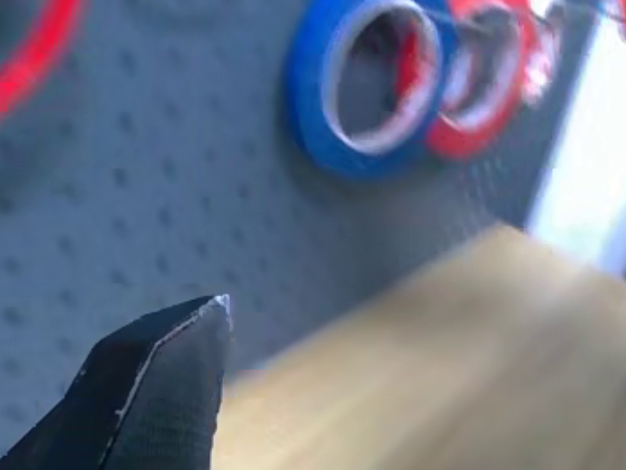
Prompt: Depth estimate for the surface at [591, 287], please.
Response: 61.5 cm

Prompt: How far is the surface at [101, 155] from the surface at [38, 359]?
Response: 9.9 cm

Prompt: quick check: the surface at [38, 359] or the surface at [205, 384] closer to cam?
Response: the surface at [205, 384]

Prompt: What is the distance between the camera and the surface at [497, 348]?
Response: 50.4 cm

Prompt: What is the distance between the camera and the surface at [115, 452]?
Response: 6.7 cm

